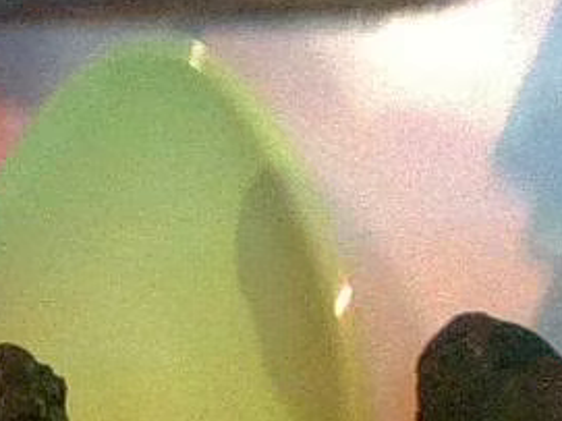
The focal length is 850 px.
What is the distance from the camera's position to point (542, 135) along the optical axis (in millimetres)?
142

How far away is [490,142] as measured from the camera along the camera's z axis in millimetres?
147

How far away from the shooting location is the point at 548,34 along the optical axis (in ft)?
0.496

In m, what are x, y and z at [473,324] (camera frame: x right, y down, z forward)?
(0.022, 0.013, 0.098)

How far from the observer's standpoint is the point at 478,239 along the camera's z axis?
139 mm

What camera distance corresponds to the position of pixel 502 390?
0.272 ft

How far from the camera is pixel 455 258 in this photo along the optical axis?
13.8cm

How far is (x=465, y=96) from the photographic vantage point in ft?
0.506

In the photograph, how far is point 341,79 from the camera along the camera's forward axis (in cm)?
17.4

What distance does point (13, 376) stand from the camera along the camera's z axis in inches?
3.49
